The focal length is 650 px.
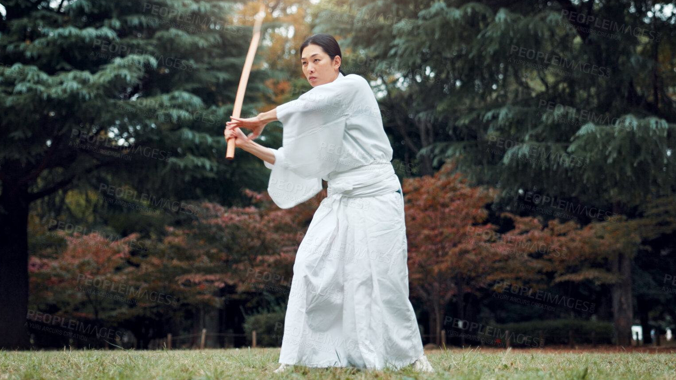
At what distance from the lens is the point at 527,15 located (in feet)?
38.0

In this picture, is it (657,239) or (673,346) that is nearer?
(673,346)

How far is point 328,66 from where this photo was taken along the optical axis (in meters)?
3.92

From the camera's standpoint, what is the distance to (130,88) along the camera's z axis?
13.2m

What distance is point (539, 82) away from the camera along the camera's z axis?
17317 mm

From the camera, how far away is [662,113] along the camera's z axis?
36.8 feet

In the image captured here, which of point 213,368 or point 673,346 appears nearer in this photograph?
point 213,368

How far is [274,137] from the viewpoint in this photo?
14.6 metres

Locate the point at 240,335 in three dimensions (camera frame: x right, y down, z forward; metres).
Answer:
(-2.12, 3.14, 14.16)

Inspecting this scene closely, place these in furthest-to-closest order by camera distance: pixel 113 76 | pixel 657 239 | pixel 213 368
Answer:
pixel 657 239
pixel 113 76
pixel 213 368

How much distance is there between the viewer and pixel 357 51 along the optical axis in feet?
48.1

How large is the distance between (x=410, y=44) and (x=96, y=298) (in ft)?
29.1

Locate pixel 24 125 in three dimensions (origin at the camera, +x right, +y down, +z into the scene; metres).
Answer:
(-5.39, -1.11, 11.31)

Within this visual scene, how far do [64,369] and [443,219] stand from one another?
8713mm

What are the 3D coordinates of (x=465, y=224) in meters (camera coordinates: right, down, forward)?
(2.30, 0.62, 11.72)

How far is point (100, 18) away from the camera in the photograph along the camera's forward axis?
508 inches

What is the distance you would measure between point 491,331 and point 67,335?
11.4m

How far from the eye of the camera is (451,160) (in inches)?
504

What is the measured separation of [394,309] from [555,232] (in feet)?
32.9

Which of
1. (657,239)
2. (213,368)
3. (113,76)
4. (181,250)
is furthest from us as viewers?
(657,239)

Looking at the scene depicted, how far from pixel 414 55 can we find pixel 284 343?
8.64 m

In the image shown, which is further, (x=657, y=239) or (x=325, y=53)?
(x=657, y=239)

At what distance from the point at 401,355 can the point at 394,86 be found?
16.4m
